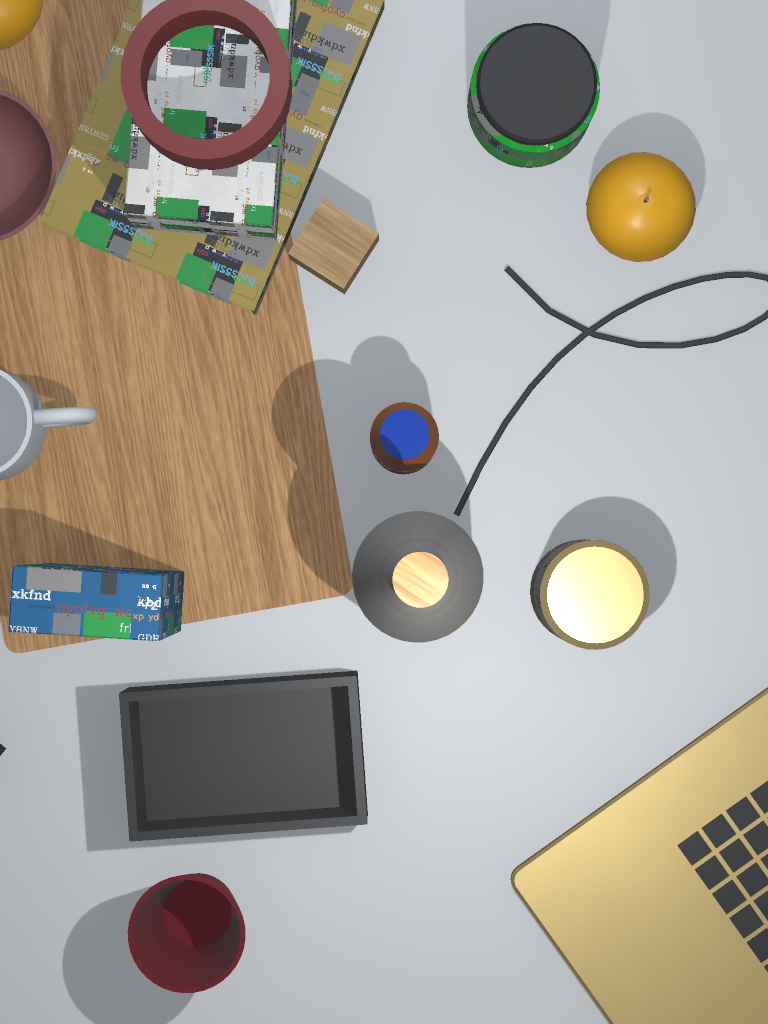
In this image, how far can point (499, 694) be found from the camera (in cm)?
179.4

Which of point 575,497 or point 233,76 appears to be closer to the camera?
point 233,76

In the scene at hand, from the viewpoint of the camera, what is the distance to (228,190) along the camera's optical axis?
1.68 meters

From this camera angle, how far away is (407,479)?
1.79 metres

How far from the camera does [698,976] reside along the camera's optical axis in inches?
70.08

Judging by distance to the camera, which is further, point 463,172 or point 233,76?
point 463,172

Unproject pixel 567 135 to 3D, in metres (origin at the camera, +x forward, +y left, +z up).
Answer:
(1.705, -0.112, 0.230)

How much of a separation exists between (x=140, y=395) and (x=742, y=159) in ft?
1.37

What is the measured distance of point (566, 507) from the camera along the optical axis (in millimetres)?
1795

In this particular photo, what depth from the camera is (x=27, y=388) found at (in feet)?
5.77

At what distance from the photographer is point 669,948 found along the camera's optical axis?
5.840 feet

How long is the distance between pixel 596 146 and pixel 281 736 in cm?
43.0

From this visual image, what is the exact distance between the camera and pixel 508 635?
1.79m

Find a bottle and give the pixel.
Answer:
(404, 438)

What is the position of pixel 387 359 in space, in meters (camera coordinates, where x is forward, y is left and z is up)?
(1.796, -0.002, 0.098)

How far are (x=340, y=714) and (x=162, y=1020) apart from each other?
0.746 feet

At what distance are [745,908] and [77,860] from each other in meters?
0.43
